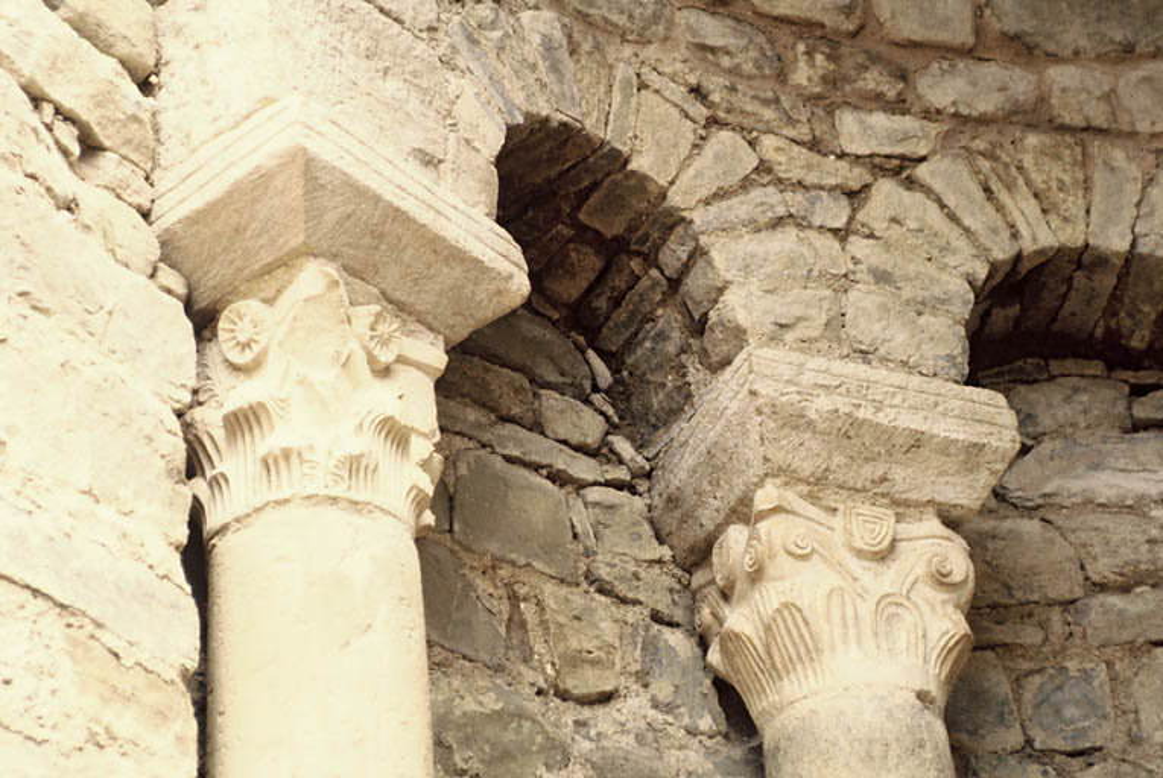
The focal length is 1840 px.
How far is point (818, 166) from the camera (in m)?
4.547
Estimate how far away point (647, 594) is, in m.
4.230
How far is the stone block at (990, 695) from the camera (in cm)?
449.2
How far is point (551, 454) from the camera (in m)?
4.316
